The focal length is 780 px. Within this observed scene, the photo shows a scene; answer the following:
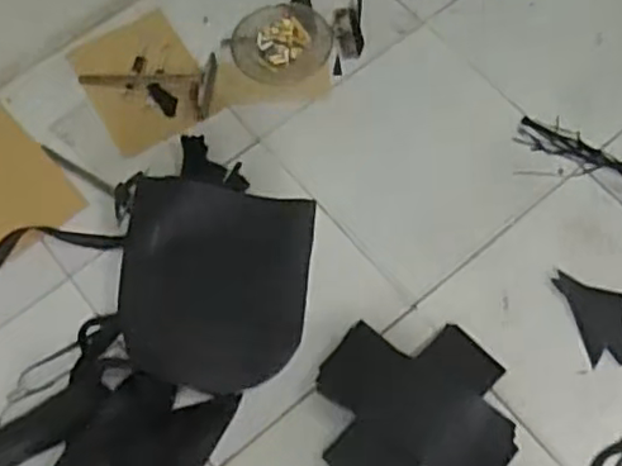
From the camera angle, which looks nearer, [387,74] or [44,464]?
[44,464]

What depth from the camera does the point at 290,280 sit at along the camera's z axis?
1.251 m

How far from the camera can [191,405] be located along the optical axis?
3.848 ft

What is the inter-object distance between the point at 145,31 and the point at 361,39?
384 millimetres

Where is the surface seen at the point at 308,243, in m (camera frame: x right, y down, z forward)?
(-0.004, 0.018, 1.273)

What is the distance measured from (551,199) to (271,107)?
1.643ft

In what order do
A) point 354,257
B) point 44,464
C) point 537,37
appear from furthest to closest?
point 537,37 > point 354,257 > point 44,464

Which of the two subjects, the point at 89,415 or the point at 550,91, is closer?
the point at 89,415

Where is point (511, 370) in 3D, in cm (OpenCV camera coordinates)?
(30.3, 20.8, 117.7)

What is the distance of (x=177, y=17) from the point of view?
137.9 centimetres

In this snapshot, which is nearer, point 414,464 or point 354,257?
point 414,464

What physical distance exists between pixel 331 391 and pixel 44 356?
1.446 feet

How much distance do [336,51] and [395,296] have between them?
46.2 centimetres

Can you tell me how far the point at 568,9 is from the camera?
141.7 cm

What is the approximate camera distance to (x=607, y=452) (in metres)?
1.142

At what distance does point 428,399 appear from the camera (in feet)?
3.770

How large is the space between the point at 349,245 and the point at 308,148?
186 mm

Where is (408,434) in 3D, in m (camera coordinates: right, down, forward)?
(0.143, 0.296, 1.138)

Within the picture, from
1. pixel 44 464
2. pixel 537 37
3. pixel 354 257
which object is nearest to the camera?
pixel 44 464

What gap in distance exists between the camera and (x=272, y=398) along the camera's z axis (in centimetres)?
117.5

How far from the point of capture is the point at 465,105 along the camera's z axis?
1.342 metres

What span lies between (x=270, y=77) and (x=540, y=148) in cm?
48.3

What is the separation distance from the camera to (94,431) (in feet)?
3.751
